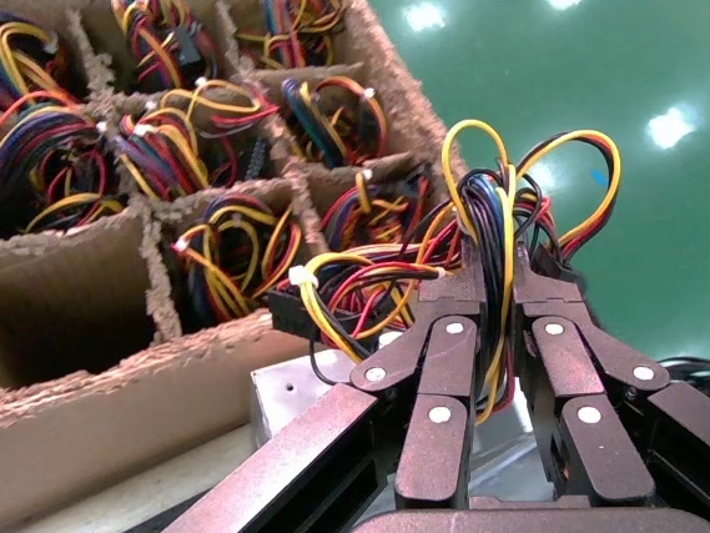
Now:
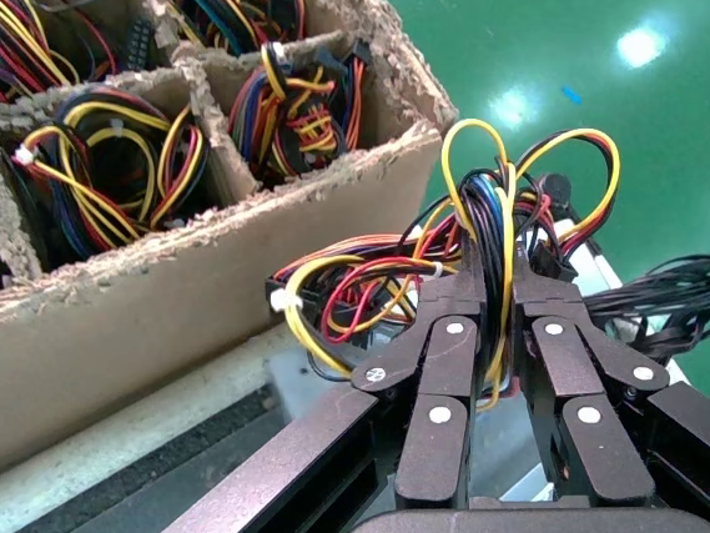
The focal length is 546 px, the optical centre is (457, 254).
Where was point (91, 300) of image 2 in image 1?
[218, 357]
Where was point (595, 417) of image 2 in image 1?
on the gripper
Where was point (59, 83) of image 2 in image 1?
[203, 187]
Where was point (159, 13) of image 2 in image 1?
[276, 134]
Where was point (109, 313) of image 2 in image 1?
[226, 367]
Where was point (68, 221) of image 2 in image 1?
[198, 292]
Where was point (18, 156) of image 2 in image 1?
[176, 245]
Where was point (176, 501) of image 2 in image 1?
hidden
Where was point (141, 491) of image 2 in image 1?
hidden
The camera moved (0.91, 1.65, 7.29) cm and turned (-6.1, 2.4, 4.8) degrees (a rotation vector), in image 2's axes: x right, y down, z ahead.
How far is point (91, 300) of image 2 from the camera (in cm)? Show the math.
Same point in image 1: (218, 357)
Lens distortion: small
With the camera's turn undone = (218, 357) rotated by (6.1, -2.4, -4.8) degrees = (202, 320)
Shift in x = 202 - 91 = 111 px
Pixels from centre = 202 - 457 = -255 px
Depth = (focal length · move right - pixels from centre · move ahead) / shift = (546 · 0.91 - (-255) · 7.29) / 111 = (496.86 - (-1858.95)) / 111 = 2355.81 / 111 = 21.2 cm
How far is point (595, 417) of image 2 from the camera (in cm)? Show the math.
Same point in image 1: it moves with the camera, so can't triangulate
Estimated depth ≈ 8.7 cm
